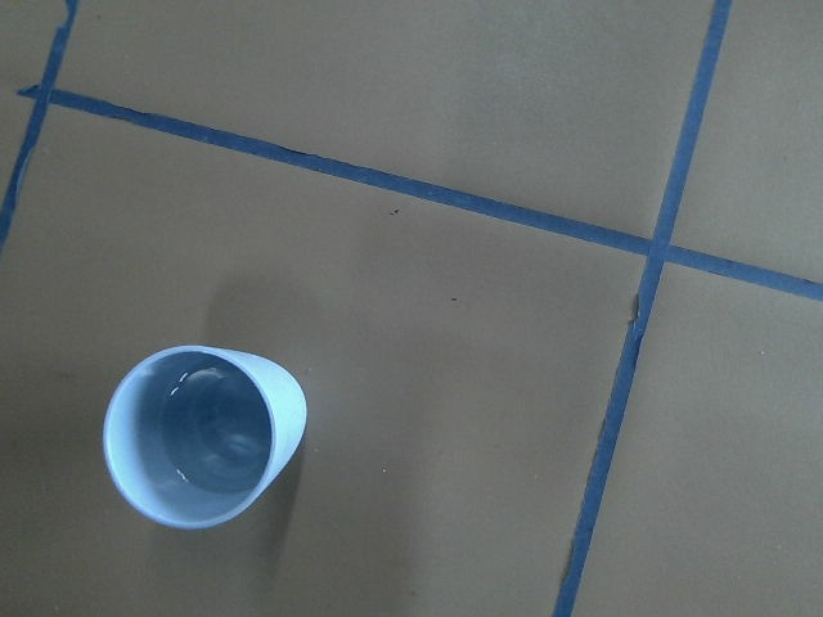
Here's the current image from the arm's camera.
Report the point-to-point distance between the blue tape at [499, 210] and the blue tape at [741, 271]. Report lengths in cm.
14.7 cm
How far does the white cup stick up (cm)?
10.4 cm
